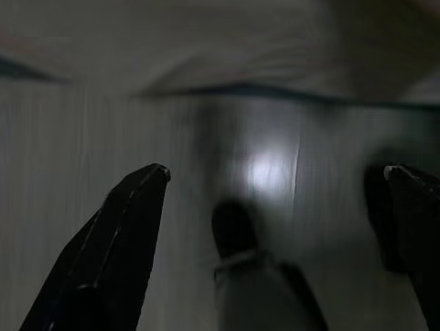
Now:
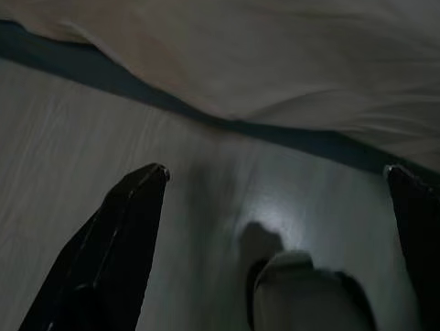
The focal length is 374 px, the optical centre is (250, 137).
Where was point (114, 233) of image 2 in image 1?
on the gripper
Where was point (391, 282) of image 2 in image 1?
[346, 192]
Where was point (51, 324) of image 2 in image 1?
on the gripper
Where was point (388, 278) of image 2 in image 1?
[343, 188]
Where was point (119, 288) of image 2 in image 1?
on the gripper
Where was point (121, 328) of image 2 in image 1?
on the gripper
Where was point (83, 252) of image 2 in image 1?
on the gripper
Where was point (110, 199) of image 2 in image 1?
on the gripper
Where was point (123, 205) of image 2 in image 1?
on the gripper
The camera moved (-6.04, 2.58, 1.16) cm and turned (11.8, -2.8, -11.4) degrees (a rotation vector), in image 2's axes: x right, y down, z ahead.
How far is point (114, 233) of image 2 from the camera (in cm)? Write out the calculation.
Match in image 1: it moves with the camera, so can't triangulate
Depth by eye: about 7.5 cm
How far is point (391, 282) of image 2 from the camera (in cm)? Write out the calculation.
Match in image 1: (346, 192)
Lens distortion: small
Without the rotation = (346, 192) rotated by (-11.8, 2.8, 11.4) degrees = (350, 297)
Disparity in x = 350 - 391 = -41 px
Pixels from centre = 350 - 250 = 100 px
Depth = (focal length * move right - pixels from centre * move ahead) / disparity = (374 * (-6.04) - 100 * 1.16) / (-41) = (-2258.96 - 116) / (-41) = -2374.96 / (-41) = 57.9 cm
